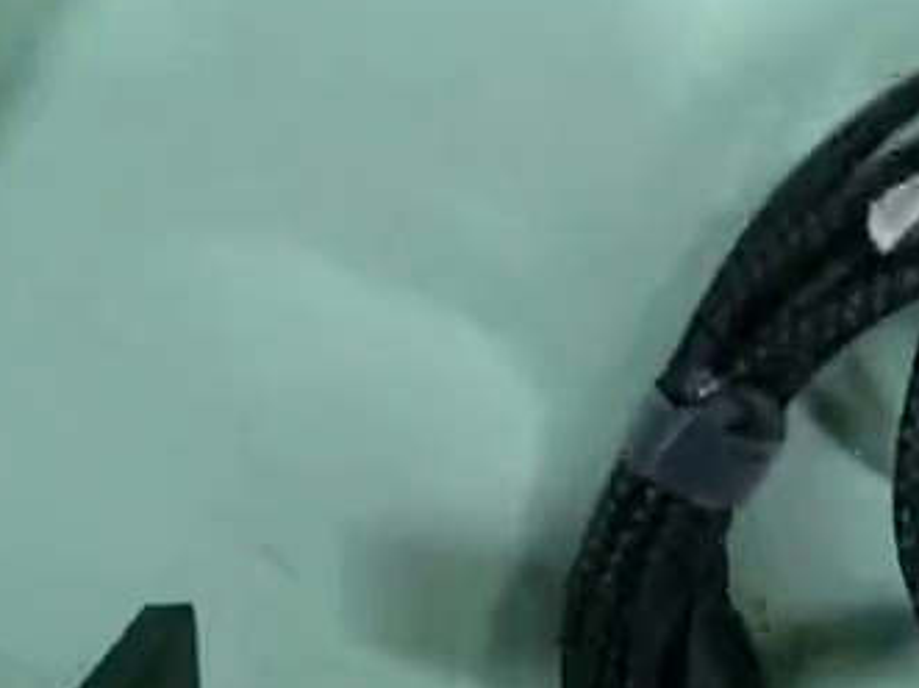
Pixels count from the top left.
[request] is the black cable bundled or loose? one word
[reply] bundled
[request] Estimate the left/right move needed to align the gripper with the point @ x=223, y=253. Measure in inches. Count left as positive.
[reply] 1.4
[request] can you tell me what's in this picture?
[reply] a bundle of black braided cable held by a dark grey band lies on a pale green surface, with a dark pointed tip poking in at the bottom left.
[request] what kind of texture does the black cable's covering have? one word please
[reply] braided
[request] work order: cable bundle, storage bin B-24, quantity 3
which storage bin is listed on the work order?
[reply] bin B-24
